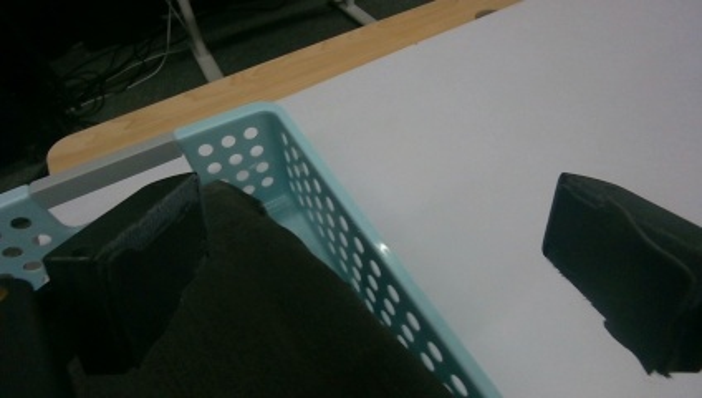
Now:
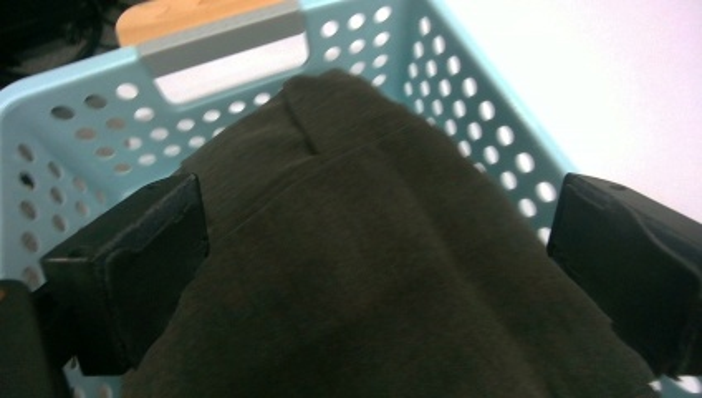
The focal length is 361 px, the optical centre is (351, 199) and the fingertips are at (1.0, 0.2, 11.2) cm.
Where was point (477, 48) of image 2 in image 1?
[315, 156]
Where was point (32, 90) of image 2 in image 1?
out of view
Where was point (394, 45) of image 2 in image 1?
[270, 154]
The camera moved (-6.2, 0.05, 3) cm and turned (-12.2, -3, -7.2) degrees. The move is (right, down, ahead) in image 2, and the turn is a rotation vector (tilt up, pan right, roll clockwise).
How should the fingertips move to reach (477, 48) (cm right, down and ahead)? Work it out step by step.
In image 1: (315, 156)
Lens distortion: small
Without the rotation = (315, 156) rotated by (12.2, 3, 7.2) degrees = (344, 72)
Disparity in x = 344 - 477 = -133 px
Pixels from centre = 344 - 351 = -7 px
Depth = (focal length · move right - pixels from centre · move ahead) / disparity = (361 · (-6.2) - (-7) · 3) / (-133) = (-2238.2 - (-21)) / (-133) = -2217.2 / (-133) = 16.7 cm
Right of the camera = (x - centre x) · depth / focal length = (477 - 351) · 16.7 / 361 = 5.8 cm
Down from the camera = (y - centre y) · depth / focal length = (48 - 199) · 16.7 / 361 = -7.0 cm
Offset = (right, down, depth) - fingertips = (5.8, -7.0, 16.7) - (1.0, 0.2, 11.2) = (4.8, -7.2, 5.5) cm
Between the fingers? no
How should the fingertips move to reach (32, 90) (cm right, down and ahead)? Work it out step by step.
In image 1: out of view, so can't triangulate
Depth by eye ≈ 15.7 cm
Right of the camera = (x - centre x) · depth / focal length = (32 - 351) · 15.7 / 361 = -13.9 cm
Down from the camera = (y - centre y) · depth / focal length = (90 - 199) · 15.7 / 361 = -4.7 cm
Offset = (right, down, depth) - fingertips = (-13.9, -4.7, 15.7) - (1.0, 0.2, 11.2) = (-14.9, -4.9, 4.5) cm
Between the fingers? no
